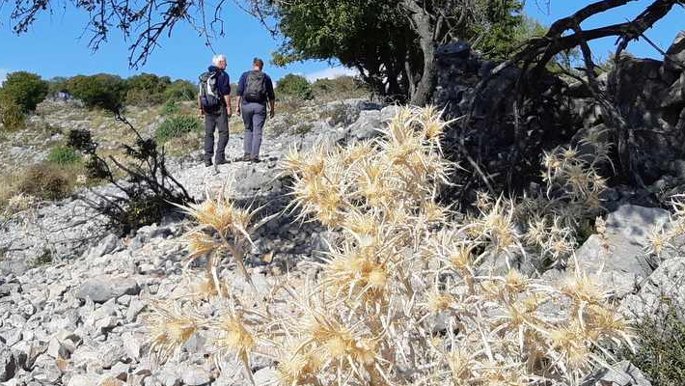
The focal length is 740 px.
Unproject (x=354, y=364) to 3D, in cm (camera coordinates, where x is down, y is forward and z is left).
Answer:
(60, 264, -4)

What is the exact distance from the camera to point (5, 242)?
10553 mm

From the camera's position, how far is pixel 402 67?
27.6 m

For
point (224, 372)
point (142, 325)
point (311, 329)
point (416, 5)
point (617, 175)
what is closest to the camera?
point (311, 329)

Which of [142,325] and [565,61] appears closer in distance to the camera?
[142,325]

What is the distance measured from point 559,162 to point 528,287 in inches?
79.0

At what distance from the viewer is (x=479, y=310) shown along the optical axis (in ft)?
9.78

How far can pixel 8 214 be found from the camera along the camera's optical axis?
12445 millimetres

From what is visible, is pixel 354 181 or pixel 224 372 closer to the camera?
pixel 354 181

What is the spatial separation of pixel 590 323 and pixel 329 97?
3784 cm

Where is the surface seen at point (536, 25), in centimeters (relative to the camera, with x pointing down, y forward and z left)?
(-880, 3834, -1022)

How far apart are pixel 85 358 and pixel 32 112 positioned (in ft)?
135

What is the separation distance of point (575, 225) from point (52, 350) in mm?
4218

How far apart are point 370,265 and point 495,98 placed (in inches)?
268

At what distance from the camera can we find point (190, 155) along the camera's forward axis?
19257 millimetres

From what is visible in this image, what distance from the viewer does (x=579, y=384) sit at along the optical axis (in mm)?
3135

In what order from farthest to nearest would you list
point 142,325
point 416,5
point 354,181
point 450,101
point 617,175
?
point 416,5 > point 450,101 > point 617,175 > point 142,325 > point 354,181

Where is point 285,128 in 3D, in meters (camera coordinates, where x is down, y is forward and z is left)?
(-1.89, 21.80, 1.68)

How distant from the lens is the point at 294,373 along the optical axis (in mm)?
2604

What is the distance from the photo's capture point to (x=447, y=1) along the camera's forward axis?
83.3 feet

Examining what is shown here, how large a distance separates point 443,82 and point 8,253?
20.7 ft

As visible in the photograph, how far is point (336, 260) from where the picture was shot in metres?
2.60

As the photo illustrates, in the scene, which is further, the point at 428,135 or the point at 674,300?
the point at 674,300
